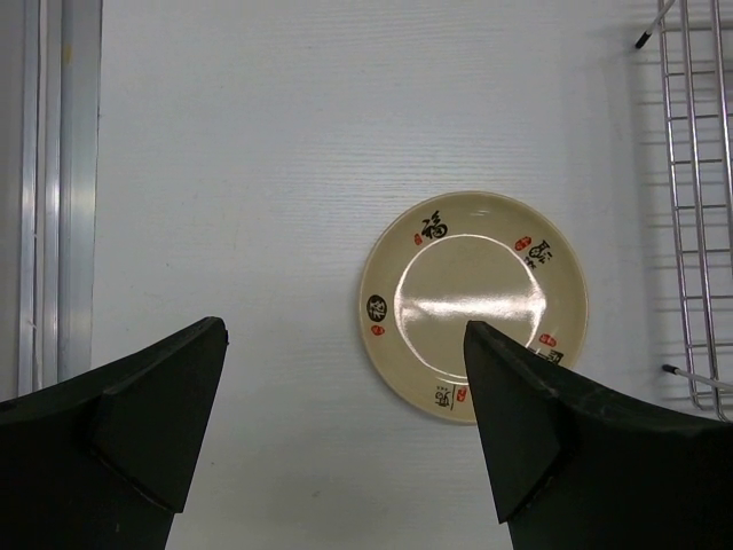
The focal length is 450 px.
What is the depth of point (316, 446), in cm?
30.3
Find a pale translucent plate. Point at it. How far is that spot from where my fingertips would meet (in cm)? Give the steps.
Where the fingertips would meet: pixel (341, 330), depth ≈ 14.9 cm
Pale translucent plate: pixel (464, 257), depth ≈ 30.7 cm
Forward = object depth - fingertip depth = 30.7 - 14.9 = 15.8 cm
Right of the fingertips ≈ 7.8 cm
Down from the fingertips ≈ -3.2 cm
Total distance = sqrt(forward^2 + right^2 + down^2) = sqrt(15.8^2 + 7.8^2 + (-3.2)^2) = 17.9 cm
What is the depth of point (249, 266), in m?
0.312
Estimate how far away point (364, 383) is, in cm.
30.6
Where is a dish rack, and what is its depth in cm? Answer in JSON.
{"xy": [693, 33], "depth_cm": 32.4}
